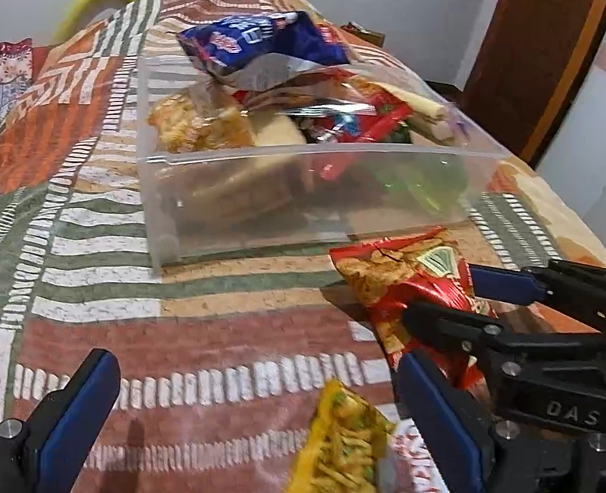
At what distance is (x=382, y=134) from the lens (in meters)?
0.245

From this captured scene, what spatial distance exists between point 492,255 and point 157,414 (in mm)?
256

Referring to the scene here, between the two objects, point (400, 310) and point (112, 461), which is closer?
point (112, 461)

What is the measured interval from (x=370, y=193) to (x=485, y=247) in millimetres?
121

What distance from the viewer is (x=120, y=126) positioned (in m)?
0.307

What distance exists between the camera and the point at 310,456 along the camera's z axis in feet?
0.405

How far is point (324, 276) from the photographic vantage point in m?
0.214

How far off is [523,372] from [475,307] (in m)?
0.075

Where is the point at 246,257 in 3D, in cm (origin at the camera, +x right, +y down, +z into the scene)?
(-3.4, 0.7, 21.5)

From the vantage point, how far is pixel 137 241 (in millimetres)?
212

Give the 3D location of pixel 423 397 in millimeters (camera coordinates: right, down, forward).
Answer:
(35, 42, 93)

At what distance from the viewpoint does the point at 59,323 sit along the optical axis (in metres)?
0.160

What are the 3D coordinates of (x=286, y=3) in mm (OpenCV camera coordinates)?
(-19, -476, 603)

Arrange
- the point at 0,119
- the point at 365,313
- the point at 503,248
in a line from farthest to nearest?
the point at 0,119
the point at 503,248
the point at 365,313

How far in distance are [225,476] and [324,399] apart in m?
0.055

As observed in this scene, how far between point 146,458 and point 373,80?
273 mm

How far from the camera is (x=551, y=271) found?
0.565ft

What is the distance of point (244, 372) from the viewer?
0.540 feet

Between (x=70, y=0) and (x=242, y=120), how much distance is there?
1484 mm

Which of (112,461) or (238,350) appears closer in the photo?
(112,461)

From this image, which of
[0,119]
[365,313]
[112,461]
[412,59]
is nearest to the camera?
[112,461]

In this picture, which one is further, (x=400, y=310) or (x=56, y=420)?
(x=400, y=310)

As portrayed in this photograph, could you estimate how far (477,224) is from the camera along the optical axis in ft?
0.955
